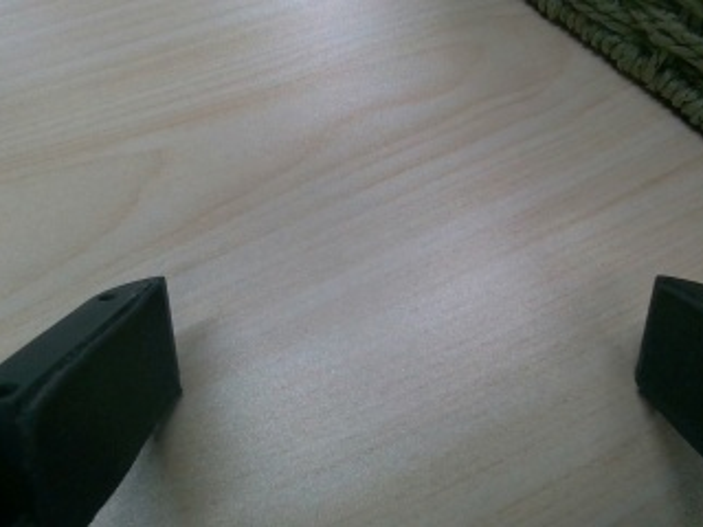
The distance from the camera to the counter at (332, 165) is 16.6 cm.
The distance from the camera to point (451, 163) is 16.6 cm.
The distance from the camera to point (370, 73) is 18.6 cm.
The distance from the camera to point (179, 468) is 12.0 cm.
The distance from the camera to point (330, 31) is 19.8 cm.
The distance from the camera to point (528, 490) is 11.8 cm.
